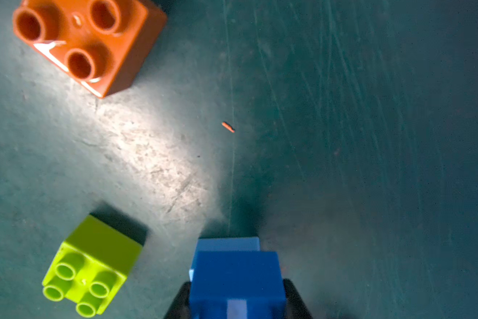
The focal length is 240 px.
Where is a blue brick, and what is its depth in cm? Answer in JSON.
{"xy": [237, 292], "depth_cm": 8.0}
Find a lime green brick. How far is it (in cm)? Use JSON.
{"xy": [95, 258], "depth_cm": 11.0}
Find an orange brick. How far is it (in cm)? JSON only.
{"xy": [83, 18], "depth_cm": 7.4}
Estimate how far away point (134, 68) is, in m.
0.090
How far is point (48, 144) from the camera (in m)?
0.111
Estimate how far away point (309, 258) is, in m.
0.125
